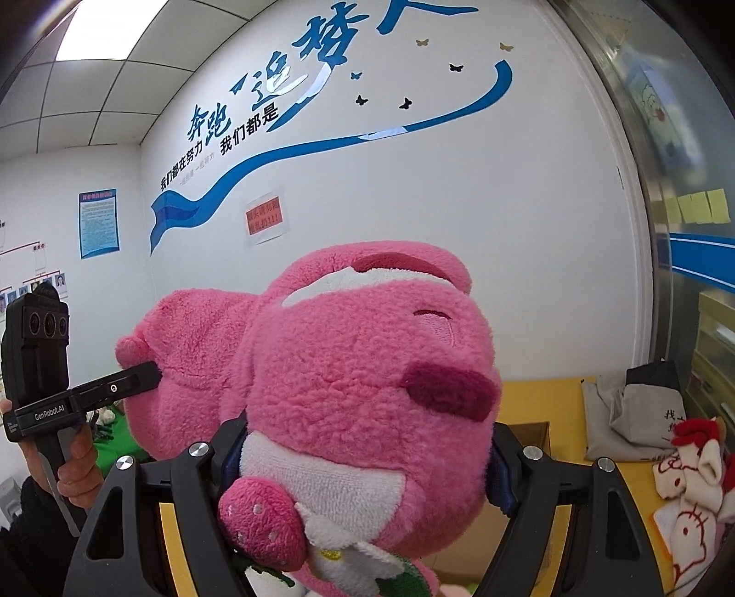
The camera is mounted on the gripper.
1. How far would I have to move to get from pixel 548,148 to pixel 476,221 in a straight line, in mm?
Approx. 347 mm
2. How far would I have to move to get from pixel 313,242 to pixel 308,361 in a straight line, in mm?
Approx. 1033 mm
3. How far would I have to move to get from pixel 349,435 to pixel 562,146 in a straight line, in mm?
Approx. 929 mm
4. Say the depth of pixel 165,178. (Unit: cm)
Approx. 149.5 cm
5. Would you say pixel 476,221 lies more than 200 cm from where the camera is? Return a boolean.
False
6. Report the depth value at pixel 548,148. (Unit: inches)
Approx. 22.9 in
